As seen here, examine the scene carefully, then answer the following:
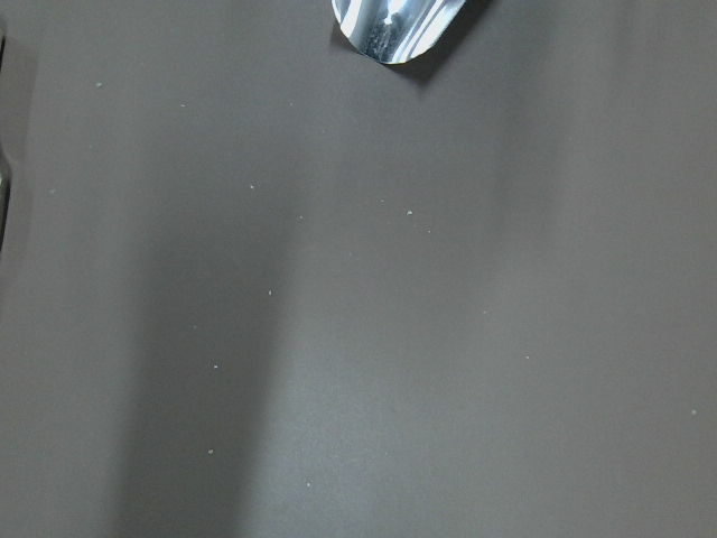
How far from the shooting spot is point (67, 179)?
0.331m

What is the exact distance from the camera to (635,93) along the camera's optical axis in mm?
326

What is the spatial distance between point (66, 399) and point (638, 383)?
1.197 ft

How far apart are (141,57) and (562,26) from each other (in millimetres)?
267

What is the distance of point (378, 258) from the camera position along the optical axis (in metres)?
0.329

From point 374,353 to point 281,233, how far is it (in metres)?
0.097

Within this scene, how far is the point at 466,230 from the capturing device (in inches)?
12.91

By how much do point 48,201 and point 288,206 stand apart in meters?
0.154

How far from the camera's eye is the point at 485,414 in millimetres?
329

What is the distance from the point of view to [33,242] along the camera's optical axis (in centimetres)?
33.1

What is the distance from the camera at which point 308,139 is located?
12.92 inches

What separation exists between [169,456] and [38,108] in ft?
0.783

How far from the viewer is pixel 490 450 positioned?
0.330 meters

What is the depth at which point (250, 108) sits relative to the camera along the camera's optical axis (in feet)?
1.078

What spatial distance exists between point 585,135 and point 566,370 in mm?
149

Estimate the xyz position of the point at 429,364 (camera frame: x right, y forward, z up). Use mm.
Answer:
(44, 329, -62)

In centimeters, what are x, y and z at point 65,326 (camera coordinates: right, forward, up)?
(-18.9, 33.2, -3.8)

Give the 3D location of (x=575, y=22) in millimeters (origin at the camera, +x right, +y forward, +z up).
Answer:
(136, 325, 154)
